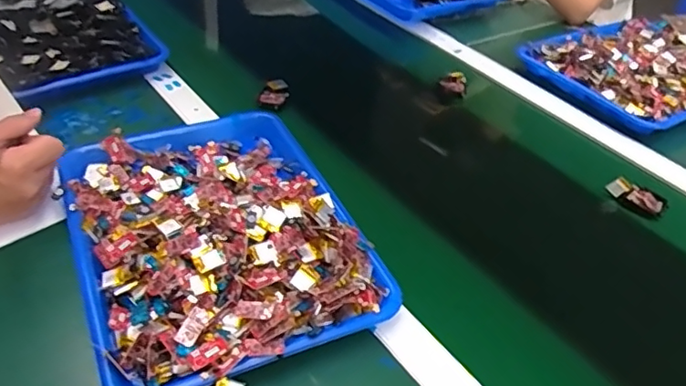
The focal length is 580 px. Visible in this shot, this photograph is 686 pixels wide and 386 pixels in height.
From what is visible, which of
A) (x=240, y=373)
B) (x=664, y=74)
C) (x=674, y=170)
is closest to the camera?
(x=240, y=373)

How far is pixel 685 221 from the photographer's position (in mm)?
674

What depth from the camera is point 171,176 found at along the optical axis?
2.020 ft

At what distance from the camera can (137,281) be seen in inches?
19.17

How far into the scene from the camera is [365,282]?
0.503 m

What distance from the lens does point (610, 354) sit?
106.7cm

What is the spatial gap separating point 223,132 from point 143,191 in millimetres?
123

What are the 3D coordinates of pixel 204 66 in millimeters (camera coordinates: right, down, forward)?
(-323, -294, 1363)

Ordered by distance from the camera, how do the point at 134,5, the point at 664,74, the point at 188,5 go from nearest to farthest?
the point at 664,74, the point at 134,5, the point at 188,5

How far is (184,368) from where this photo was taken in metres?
0.433

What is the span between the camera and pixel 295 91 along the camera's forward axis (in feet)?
4.916

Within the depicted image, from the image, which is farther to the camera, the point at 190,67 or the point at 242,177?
the point at 190,67

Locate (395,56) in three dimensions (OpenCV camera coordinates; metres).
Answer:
(0.096, -0.251, 1.084)

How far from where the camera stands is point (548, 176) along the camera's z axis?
1.187m

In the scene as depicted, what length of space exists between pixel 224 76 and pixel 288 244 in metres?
0.995

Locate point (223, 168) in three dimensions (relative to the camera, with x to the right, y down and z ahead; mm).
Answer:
(-126, -26, 617)

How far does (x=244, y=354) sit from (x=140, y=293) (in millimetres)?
112

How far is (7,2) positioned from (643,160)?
917 mm

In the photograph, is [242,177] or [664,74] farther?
[664,74]

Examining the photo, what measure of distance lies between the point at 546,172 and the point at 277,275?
0.857 m

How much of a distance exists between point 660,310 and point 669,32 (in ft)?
1.535

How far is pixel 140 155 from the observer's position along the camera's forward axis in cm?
62.5

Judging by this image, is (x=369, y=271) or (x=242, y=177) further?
(x=242, y=177)
